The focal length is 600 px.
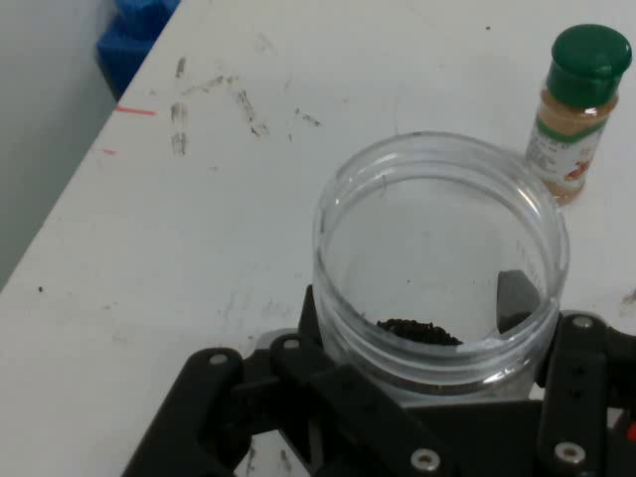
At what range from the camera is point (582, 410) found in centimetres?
10.6

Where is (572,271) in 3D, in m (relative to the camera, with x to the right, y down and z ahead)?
(0.138, 0.018, 0.330)

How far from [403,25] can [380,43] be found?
0.027 metres

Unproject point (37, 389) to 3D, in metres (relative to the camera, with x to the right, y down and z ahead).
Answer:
(-0.147, 0.079, 0.317)

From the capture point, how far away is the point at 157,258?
35.8cm

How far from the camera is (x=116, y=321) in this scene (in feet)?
1.102

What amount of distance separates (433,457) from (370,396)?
0.020 metres

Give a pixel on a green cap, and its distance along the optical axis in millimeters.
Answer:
[589, 66], 279 millimeters

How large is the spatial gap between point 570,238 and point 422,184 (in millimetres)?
191

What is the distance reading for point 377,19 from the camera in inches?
18.46

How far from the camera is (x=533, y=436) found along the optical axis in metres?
0.107

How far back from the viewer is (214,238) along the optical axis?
1.190 ft

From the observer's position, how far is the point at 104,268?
14.04 inches

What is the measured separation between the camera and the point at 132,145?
41.3cm

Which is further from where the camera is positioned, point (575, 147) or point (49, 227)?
point (49, 227)

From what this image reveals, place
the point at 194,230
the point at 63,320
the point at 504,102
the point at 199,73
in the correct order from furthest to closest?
the point at 199,73 > the point at 504,102 > the point at 194,230 > the point at 63,320

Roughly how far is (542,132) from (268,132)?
177 mm

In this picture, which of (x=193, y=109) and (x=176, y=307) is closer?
(x=176, y=307)
